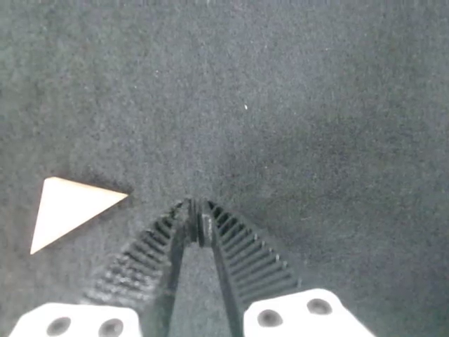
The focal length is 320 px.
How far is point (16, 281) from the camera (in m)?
0.15
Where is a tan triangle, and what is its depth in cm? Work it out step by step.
Location: (71, 206)
Endpoints: (50, 177), (79, 225)
Size in pixels = sqrt((79 - 50)**2 + (225 - 177)**2) = 56 px
True size ~ 2.4 cm
Distance from the camera = focal length * true size / size in pixels = 320 * 2.4 / 56 = 13.7 cm
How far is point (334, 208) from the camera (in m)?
0.14
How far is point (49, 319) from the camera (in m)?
0.07
